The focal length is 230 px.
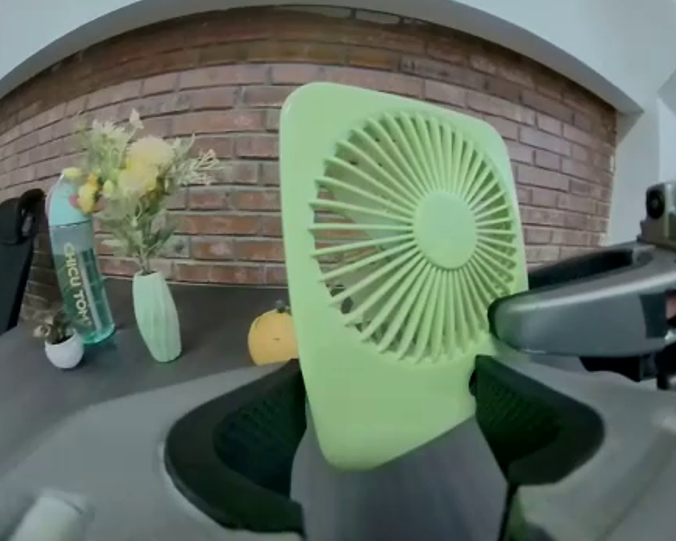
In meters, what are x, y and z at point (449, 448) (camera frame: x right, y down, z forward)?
(0.098, 0.179, 0.188)

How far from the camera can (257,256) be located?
573mm

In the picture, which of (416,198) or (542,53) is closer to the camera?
(416,198)

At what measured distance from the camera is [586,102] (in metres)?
0.392

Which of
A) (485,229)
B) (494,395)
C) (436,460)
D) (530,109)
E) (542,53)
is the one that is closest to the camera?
(494,395)

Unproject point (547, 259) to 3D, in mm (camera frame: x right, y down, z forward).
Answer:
(668, -19, 570)

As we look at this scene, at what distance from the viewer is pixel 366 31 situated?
402 millimetres

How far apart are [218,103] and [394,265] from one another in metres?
0.627

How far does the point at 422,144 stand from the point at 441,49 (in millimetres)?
634

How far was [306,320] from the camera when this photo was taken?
7.4 centimetres

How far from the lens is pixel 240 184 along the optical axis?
52.6 cm

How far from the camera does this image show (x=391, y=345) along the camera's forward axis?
0.264ft

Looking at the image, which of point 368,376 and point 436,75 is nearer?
point 368,376

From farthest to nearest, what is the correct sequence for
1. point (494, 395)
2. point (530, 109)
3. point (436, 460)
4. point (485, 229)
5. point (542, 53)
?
1. point (530, 109)
2. point (542, 53)
3. point (436, 460)
4. point (485, 229)
5. point (494, 395)

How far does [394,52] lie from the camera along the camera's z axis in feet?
1.364

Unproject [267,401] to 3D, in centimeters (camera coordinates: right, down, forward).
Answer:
(-2.2, 3.9, 6.9)

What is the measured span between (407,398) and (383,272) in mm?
48

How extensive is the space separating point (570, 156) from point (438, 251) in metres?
0.863

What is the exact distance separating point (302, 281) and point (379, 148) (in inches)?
2.06

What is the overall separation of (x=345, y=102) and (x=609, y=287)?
0.120 meters

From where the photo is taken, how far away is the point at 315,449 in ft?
0.680

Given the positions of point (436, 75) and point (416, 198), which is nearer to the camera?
point (416, 198)

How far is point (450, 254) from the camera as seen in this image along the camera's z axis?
0.085 meters
